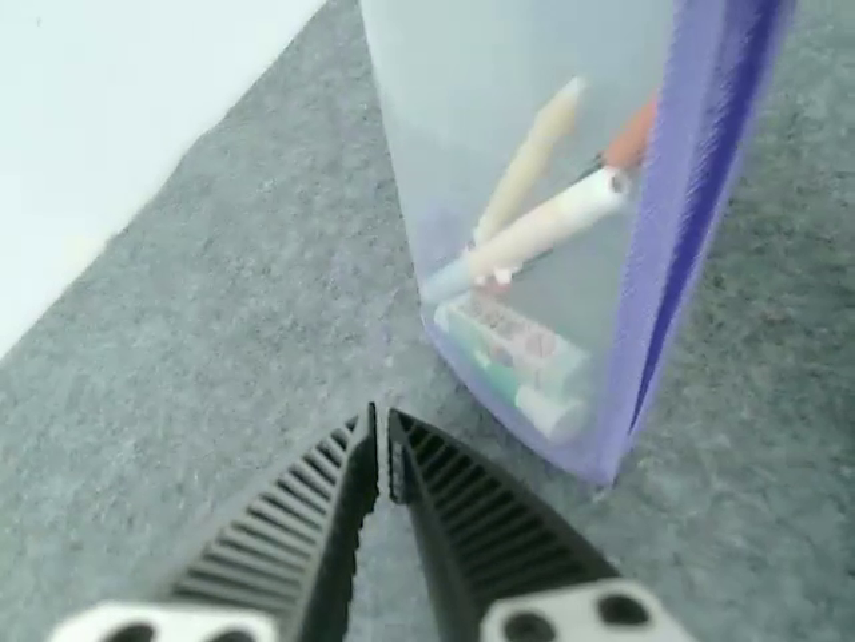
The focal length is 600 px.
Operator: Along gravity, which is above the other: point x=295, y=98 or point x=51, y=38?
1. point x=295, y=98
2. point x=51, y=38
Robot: 2
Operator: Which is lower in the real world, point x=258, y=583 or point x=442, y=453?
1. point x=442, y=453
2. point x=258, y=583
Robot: 1
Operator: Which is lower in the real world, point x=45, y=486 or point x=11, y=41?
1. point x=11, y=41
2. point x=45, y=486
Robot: 2
